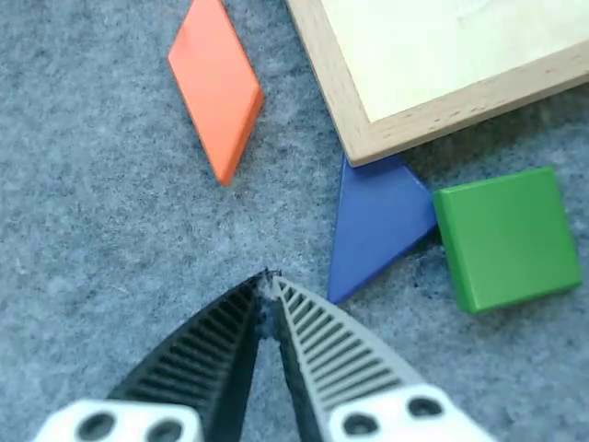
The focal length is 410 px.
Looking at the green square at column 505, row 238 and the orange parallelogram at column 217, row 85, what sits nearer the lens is the green square.
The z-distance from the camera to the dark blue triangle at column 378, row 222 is 4.9 inches.
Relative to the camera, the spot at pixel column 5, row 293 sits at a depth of 6.2 inches.
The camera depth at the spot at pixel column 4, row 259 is 6.2 inches.
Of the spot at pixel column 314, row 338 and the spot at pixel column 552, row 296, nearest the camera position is the spot at pixel column 314, row 338.
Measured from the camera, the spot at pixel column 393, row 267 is 5.2 inches away.
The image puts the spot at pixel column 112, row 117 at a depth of 6.2 inches.
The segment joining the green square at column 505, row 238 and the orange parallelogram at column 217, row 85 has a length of 3.9 inches.
